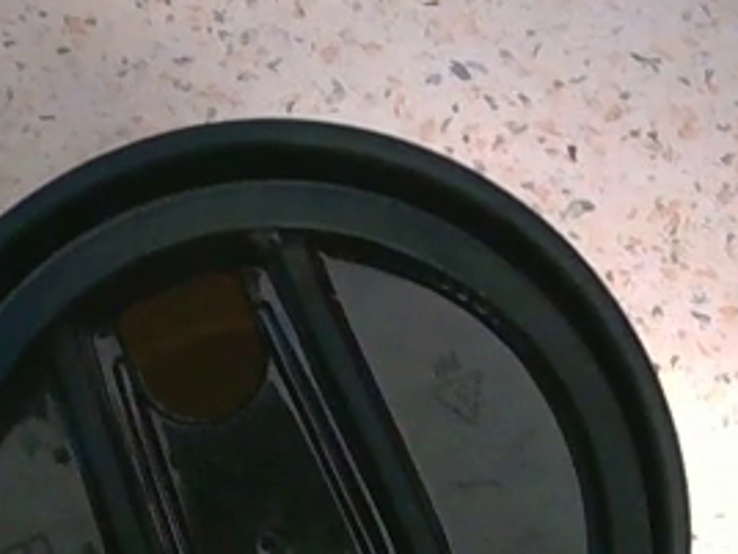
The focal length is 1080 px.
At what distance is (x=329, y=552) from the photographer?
107 mm

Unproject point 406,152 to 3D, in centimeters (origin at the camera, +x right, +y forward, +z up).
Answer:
(0.3, 11.2, 1.3)

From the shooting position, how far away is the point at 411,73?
0.767 ft

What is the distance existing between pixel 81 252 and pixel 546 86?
0.153m

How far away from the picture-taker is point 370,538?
107 millimetres

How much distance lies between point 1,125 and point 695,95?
14.9 cm

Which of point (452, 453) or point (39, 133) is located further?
point (39, 133)

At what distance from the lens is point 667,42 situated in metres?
0.243

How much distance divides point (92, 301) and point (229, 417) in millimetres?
18

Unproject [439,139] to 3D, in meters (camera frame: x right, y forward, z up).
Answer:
(0.014, 0.233, 0.029)

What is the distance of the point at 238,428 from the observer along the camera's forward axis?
107 mm

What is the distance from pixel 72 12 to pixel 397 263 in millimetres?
144

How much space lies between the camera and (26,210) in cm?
10.7

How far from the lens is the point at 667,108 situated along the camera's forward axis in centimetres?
24.1

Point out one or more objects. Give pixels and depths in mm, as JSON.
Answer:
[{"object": "takeout coffee", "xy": [268, 538], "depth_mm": 107}]

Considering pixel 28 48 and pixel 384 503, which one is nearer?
pixel 384 503

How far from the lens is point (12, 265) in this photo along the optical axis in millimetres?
107
